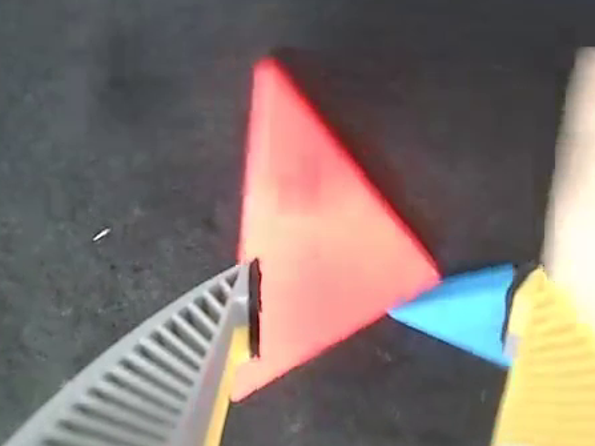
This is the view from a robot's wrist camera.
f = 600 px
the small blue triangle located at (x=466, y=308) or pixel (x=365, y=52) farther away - The small blue triangle located at (x=466, y=308)
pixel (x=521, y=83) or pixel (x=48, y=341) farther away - Pixel (x=48, y=341)
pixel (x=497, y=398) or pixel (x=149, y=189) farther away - Pixel (x=497, y=398)
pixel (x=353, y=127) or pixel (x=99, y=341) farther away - Pixel (x=99, y=341)
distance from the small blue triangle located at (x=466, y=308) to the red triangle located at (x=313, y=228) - 4.2 cm
